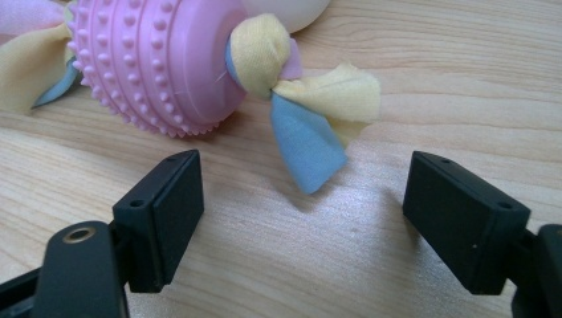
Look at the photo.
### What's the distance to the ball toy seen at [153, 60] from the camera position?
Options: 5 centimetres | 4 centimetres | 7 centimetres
7 centimetres

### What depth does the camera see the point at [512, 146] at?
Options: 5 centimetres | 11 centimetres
11 centimetres

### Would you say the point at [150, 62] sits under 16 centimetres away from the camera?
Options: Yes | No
Yes

